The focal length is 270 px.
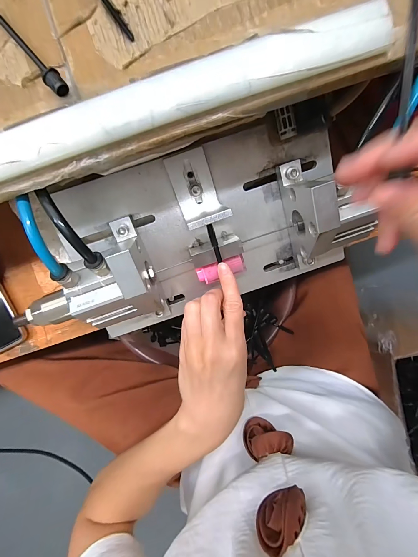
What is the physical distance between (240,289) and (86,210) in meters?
0.175

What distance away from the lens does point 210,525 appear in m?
0.232

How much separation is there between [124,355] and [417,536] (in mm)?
418

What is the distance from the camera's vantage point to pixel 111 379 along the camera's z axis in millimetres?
421

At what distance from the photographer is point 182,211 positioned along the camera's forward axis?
0.859ft

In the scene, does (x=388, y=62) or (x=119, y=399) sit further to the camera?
(x=119, y=399)

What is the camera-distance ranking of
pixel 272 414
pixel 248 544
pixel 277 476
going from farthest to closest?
pixel 272 414, pixel 277 476, pixel 248 544

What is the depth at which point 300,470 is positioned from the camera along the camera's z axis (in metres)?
0.252

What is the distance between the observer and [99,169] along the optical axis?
18.2cm

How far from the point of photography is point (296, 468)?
0.257 meters

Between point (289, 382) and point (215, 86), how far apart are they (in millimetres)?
392

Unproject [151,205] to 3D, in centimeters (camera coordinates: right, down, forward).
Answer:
(-5.5, -7.1, 26.2)

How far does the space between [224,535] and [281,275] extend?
0.241 metres

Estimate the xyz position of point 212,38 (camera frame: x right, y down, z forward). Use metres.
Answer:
(0.002, -0.149, 0.169)

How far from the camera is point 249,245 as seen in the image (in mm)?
289

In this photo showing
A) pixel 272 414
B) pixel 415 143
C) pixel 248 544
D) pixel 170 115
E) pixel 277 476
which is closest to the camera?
pixel 415 143

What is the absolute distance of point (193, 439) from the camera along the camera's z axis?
0.241 m

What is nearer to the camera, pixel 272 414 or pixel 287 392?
pixel 272 414

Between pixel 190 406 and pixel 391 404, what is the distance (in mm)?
576

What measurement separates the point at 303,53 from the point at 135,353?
46.8 cm

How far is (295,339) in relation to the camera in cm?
47.2

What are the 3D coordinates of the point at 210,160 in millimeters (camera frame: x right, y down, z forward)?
(1, -111, 255)

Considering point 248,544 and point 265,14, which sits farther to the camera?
point 248,544
